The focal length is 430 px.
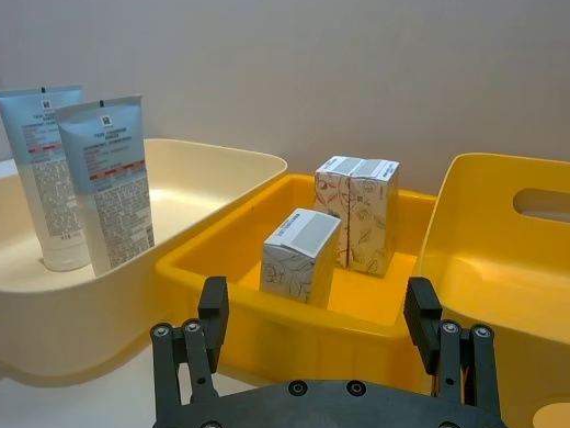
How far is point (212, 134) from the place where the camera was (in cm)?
58.0

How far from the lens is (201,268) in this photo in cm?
34.7

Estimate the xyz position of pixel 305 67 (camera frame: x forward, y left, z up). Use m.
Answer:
(0.486, -0.023, 0.167)

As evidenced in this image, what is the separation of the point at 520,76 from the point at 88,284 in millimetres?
402

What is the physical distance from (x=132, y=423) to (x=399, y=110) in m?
0.374

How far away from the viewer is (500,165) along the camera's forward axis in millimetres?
419

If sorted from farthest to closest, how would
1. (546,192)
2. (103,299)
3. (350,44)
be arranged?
1. (350,44)
2. (546,192)
3. (103,299)

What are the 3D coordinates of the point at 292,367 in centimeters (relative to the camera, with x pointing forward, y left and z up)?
(28.5, -0.5, -10.1)

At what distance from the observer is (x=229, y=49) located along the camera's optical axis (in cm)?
52.2

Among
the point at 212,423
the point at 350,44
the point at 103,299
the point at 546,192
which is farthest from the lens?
the point at 350,44

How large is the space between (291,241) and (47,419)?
19.1 centimetres

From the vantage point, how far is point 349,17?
44.4 centimetres

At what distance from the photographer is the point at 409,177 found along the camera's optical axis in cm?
47.6

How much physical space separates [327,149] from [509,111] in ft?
0.646

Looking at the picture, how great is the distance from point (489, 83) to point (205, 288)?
1.201 feet

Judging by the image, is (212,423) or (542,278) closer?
(212,423)

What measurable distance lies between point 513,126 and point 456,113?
55 millimetres

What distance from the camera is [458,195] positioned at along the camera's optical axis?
1.415ft

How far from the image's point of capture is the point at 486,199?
0.432 m

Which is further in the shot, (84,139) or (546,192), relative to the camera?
(546,192)

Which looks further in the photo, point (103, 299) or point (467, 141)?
point (467, 141)

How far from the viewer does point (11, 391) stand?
294mm

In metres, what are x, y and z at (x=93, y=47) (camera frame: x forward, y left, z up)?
(0.621, 0.279, 0.242)
